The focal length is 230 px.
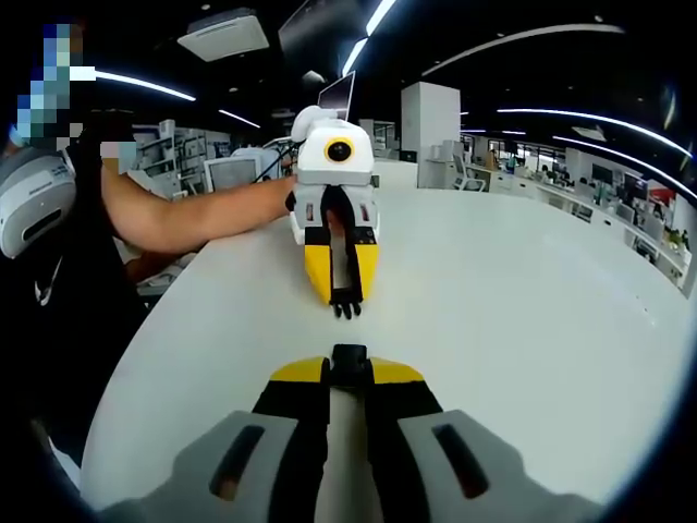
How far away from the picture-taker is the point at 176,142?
11.473 ft

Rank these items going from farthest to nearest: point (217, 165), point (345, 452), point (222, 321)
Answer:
point (217, 165), point (222, 321), point (345, 452)

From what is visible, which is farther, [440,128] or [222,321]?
[440,128]

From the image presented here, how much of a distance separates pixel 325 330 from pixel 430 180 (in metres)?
4.674

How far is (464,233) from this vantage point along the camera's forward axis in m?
0.331

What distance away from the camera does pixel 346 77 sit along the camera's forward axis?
2.119 feet

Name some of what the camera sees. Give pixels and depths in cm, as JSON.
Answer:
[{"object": "table", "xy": [523, 327], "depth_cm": 14.1}]

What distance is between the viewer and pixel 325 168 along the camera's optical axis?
198 millimetres

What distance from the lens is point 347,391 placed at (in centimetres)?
11.0

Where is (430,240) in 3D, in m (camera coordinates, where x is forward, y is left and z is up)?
(0.309, -0.118, 0.027)

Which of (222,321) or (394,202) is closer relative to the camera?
(222,321)

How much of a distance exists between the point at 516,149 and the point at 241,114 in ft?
22.887

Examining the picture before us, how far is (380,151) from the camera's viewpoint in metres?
5.338

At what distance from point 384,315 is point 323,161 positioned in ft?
0.474

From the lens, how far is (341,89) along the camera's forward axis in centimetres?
68.9

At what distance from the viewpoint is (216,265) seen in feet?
0.831

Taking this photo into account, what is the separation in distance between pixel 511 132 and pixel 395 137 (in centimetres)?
304.4

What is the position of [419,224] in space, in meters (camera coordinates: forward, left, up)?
(0.369, -0.122, 0.057)
